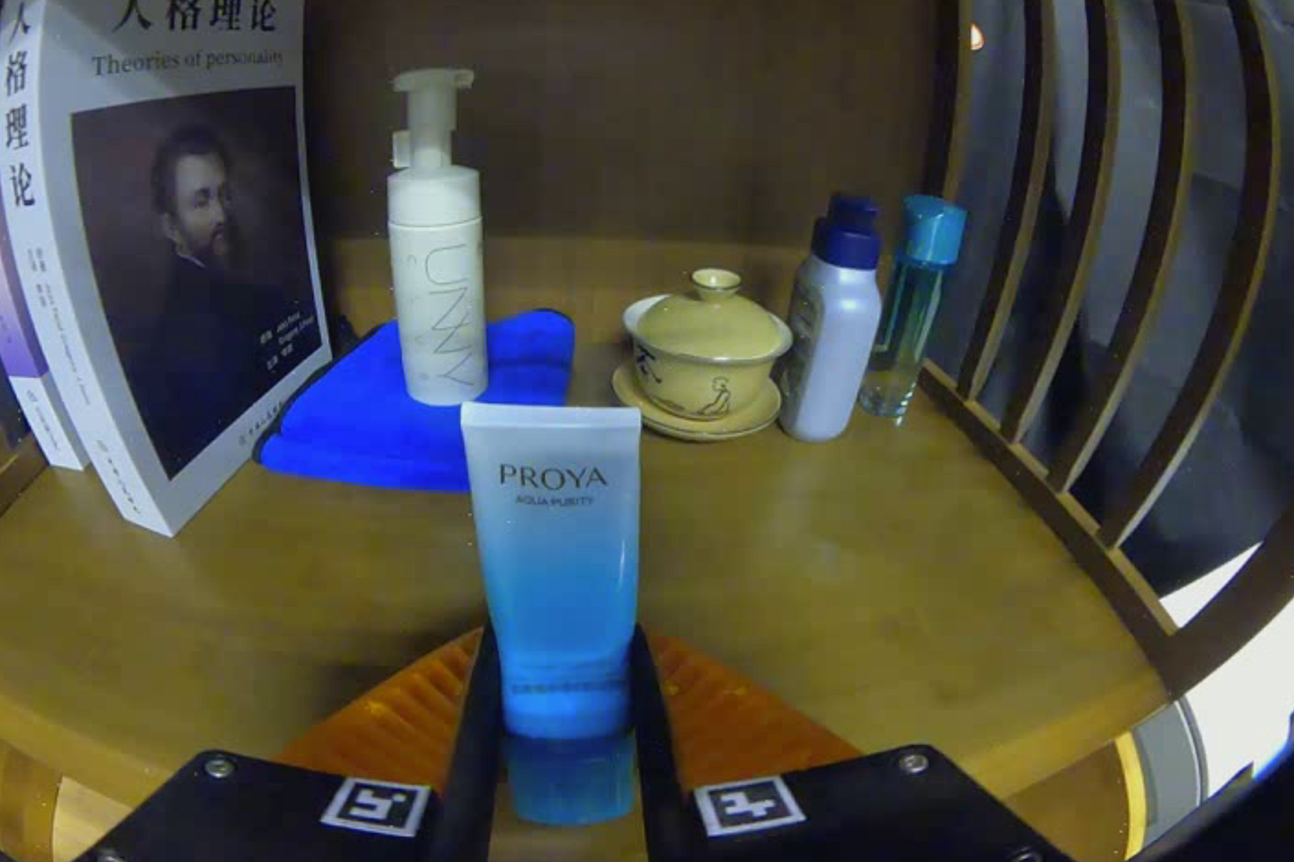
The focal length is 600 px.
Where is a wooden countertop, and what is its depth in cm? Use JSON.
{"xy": [876, 595], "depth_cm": 19.4}
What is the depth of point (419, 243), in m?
0.244
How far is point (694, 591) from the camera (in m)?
0.202
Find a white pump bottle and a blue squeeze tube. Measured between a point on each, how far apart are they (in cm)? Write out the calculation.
White pump bottle: pixel (437, 257), depth: about 24.8 cm
Blue squeeze tube: pixel (557, 576), depth: about 12.2 cm
Gap in the image plane: about 12.0 cm
Depth gap = 24.8 - 12.2 = 12.6 cm
Straight-line distance = sqrt(gap in the image plane^2 + depth gap^2) = sqrt(12.0^2 + 12.6^2) = 17.4 cm
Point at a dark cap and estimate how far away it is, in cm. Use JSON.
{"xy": [848, 239], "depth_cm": 23.7}
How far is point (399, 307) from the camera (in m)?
0.268
